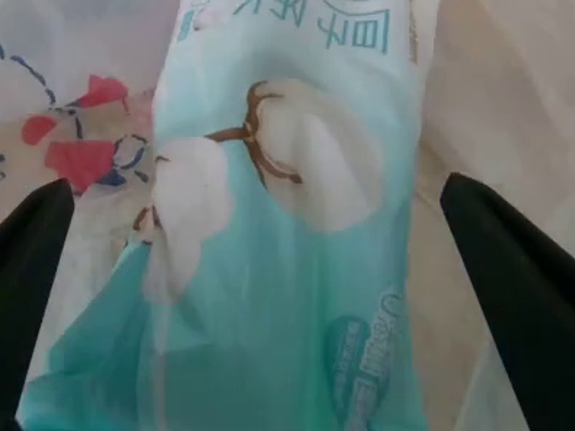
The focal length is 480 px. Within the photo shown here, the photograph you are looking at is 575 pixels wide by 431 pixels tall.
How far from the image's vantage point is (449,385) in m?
0.182

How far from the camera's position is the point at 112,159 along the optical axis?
0.186 m

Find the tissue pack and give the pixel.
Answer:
(300, 200)

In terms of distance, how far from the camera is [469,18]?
20.6 centimetres

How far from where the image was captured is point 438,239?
20.9 cm

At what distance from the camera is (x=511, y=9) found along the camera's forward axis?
7.81 inches

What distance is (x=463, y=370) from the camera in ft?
0.610

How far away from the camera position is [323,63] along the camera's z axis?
132mm
